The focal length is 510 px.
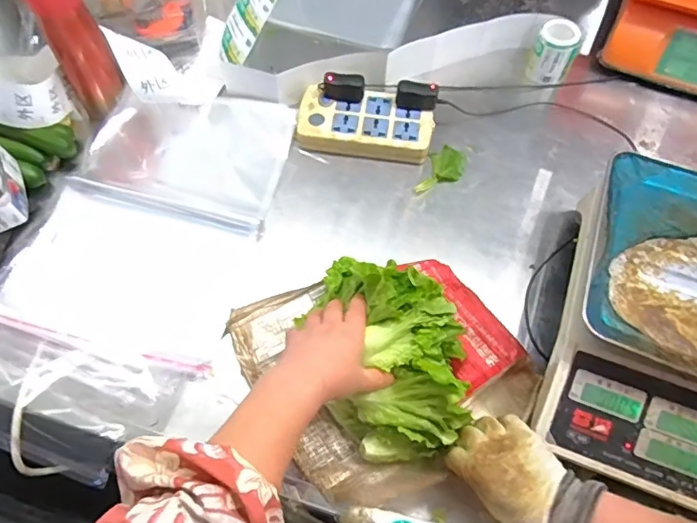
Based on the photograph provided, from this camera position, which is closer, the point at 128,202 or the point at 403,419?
the point at 403,419

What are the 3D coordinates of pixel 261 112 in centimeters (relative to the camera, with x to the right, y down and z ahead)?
(-12.3, -21.0, 71.5)

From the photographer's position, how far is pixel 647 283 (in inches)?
19.89

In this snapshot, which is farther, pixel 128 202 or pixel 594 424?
pixel 128 202

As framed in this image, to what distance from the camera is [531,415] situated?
509mm

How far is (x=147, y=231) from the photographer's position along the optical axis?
2.047 ft

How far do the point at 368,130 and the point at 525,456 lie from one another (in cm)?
44.1

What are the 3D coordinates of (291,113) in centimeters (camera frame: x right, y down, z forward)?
(-7.9, -20.5, 70.5)

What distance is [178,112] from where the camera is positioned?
2.413 feet

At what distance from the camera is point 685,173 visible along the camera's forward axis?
55.9cm

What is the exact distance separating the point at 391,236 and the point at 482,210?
0.124m

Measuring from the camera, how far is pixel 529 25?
77.5 cm

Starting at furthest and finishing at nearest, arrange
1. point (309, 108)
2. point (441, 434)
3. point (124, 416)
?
point (309, 108)
point (124, 416)
point (441, 434)

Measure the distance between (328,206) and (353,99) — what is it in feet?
0.525

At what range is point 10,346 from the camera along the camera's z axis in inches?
21.04

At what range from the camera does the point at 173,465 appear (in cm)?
31.4

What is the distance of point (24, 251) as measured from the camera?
0.604m

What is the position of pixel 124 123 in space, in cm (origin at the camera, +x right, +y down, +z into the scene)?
(-33.1, -20.5, 75.1)

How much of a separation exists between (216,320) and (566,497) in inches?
14.94

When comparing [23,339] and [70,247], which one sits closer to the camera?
[23,339]

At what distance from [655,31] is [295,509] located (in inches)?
30.40

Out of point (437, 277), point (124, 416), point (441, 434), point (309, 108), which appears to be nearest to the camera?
point (441, 434)

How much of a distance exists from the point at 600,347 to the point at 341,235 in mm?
312
